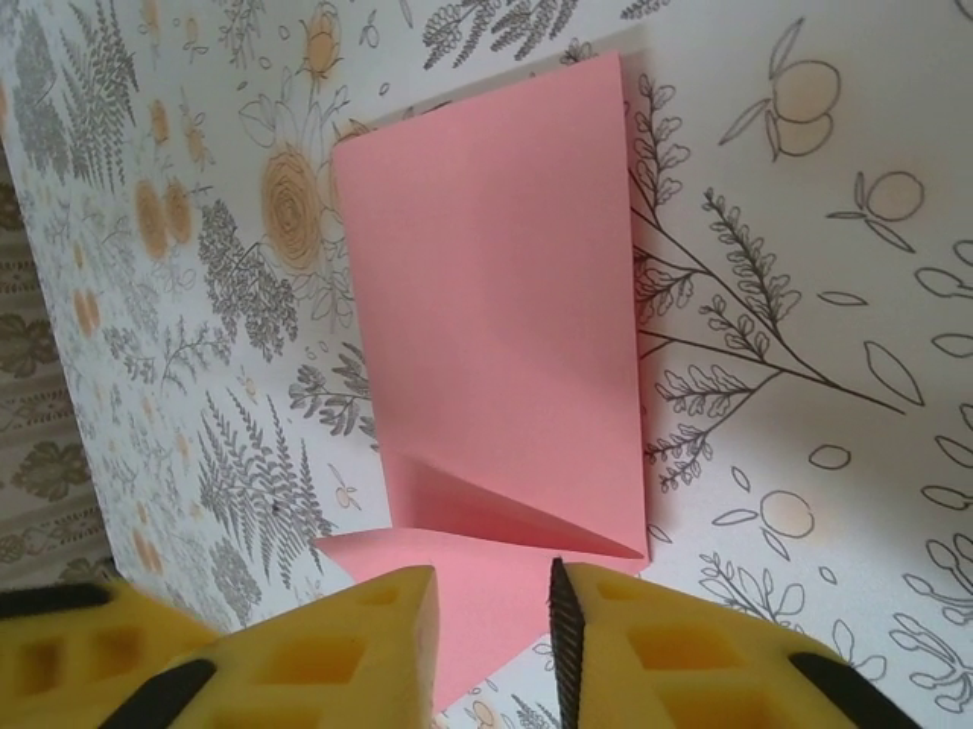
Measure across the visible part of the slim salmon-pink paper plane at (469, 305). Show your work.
Real size ≈ 15.8 cm
Edge pixels: (459, 102), (489, 674)
Apparent size = √((489 - 459)² + (674 - 102)²) = 573 px
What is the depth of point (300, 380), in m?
0.224
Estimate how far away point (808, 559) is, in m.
0.104
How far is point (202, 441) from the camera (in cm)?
32.2
